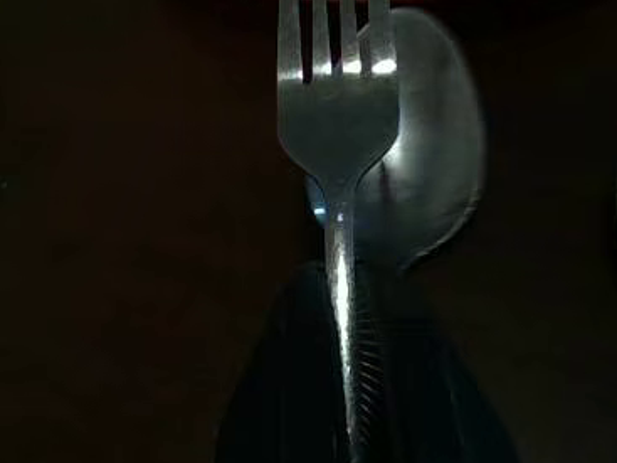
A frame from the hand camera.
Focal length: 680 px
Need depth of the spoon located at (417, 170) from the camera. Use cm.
13.1 centimeters.
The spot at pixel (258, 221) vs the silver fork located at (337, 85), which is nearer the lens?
The silver fork located at (337, 85).
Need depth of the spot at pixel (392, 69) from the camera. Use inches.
5.1 inches.
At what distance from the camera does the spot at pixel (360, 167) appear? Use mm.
120 millimeters.
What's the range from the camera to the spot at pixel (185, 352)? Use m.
0.139 meters.
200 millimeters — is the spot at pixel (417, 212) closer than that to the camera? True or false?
True.
